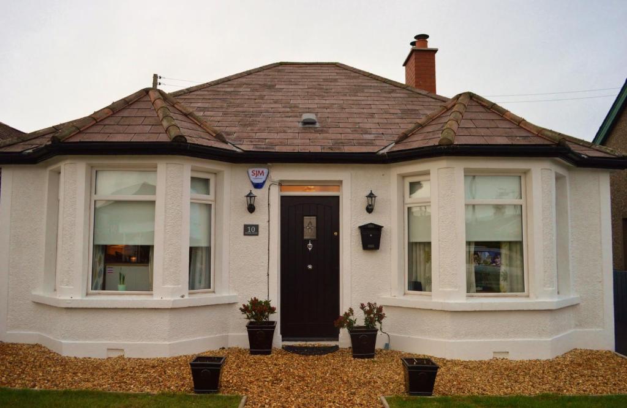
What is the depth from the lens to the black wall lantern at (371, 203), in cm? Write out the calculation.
Edge pixels: (372, 190), (368, 213)
Physical size across the view ~ 37.7 cm
Size in pixels = sqrt((372 - 368)**2 + (213 - 190)**2) = 23 px
Focal length ~ 490 px
Distance from the camera = focal length * physical size / size in pixels = 490 * 37.7 / 23 = 803.2 cm
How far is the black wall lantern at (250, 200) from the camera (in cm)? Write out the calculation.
Edge pixels: (250, 190), (253, 213)
Physical size across the view ~ 37.1 cm
Size in pixels = sqrt((253 - 250)**2 + (213 - 190)**2) = 23 px
Distance from the camera = focal length * physical size / size in pixels = 490 * 37.1 / 23 = 790.4 cm
